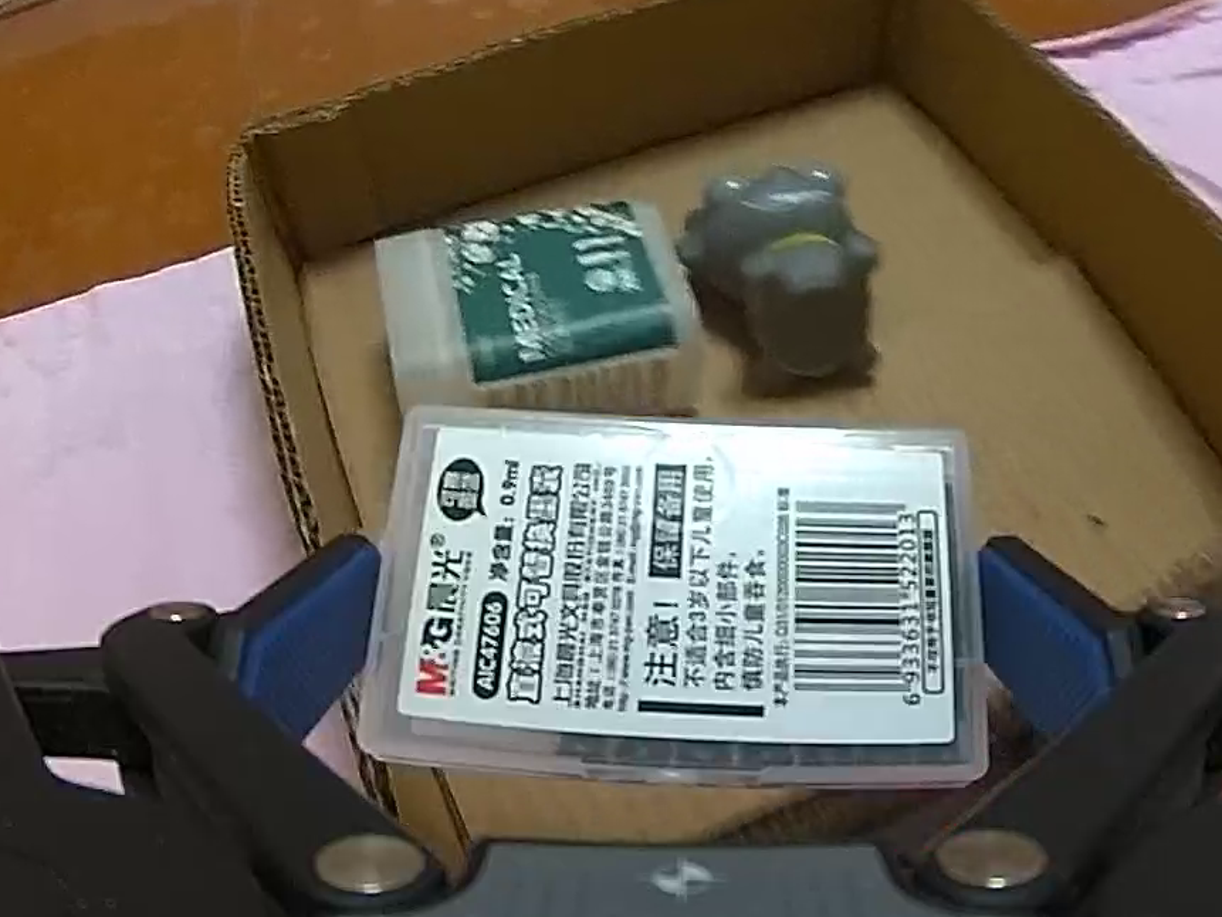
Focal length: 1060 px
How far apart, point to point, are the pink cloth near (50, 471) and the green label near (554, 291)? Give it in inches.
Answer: 7.3 inches.
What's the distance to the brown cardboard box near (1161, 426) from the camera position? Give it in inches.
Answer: 11.7 inches.
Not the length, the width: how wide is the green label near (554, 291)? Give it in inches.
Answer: 2.1 inches.
